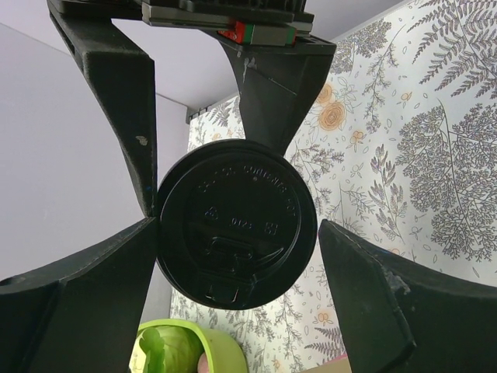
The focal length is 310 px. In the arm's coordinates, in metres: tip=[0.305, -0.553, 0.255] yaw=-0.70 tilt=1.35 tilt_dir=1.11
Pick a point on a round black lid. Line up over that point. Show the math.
Round black lid: at (238, 221)
Spot straight below the gripper: (242, 226)
Offset right in the image ≈ -0.001 m
Offset up in the image ≈ 0.002 m
Image right, in the arm's axes = (cos(yaw), sin(yaw)) = (cos(-0.70), sin(-0.70)) = (0.765, -0.644)
Image up, in the arm's axes = (-sin(yaw), cos(yaw)) = (0.644, 0.765)
Move = offset right × image right + offset up × image up = -0.001 × (0.765, -0.644) + 0.002 × (0.644, 0.765) = (0.001, 0.002) m
New position = tip + move = (0.305, -0.553) + (0.001, 0.002) = (0.306, -0.551) m
Distance to move = √(0.001² + 0.002²) = 0.002 m
Lined up before the move (within 0.02 m)? 0.002 < 0.02, so yes
